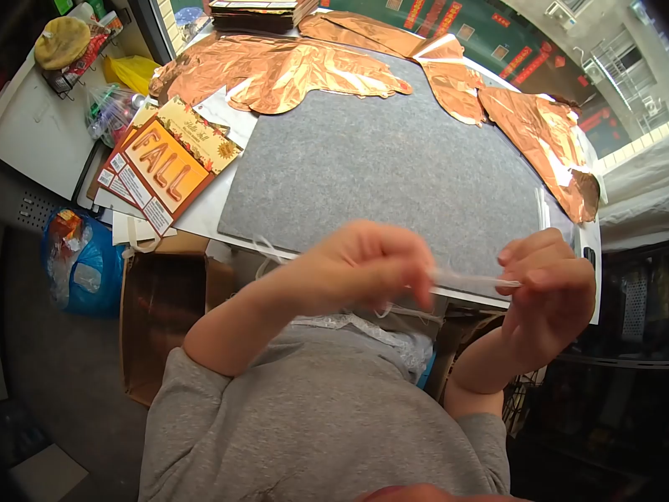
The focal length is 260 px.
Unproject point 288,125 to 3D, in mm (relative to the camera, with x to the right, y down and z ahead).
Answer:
(-66, -182, 338)

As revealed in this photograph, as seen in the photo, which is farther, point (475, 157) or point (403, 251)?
point (475, 157)

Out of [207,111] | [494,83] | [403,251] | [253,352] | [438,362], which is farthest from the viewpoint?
[438,362]

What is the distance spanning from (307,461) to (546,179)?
0.655 metres

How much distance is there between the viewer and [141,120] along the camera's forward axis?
0.304m

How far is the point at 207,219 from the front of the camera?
1.019 feet

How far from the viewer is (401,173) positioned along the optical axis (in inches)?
13.79

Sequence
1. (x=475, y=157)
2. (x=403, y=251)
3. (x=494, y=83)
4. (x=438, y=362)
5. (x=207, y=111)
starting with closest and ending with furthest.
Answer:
(x=403, y=251), (x=207, y=111), (x=475, y=157), (x=494, y=83), (x=438, y=362)

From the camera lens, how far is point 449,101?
39.4cm

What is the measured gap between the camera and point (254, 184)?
1.041 feet

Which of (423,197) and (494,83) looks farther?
(494,83)

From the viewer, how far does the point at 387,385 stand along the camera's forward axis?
28.9 cm

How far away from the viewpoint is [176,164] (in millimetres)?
306

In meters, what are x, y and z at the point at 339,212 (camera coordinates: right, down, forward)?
(0.007, -0.050, 0.329)

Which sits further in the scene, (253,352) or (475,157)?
(475,157)

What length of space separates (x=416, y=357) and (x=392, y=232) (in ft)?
1.425

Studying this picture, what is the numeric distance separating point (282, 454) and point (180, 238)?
62.6 centimetres

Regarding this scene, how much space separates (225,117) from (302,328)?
15.19 inches

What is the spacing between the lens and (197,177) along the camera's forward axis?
30.3 centimetres

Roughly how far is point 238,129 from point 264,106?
0.176 ft

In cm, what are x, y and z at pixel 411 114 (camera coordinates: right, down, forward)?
(13.0, -22.8, 37.3)

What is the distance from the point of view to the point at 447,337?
65.1cm

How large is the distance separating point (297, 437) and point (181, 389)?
0.464ft
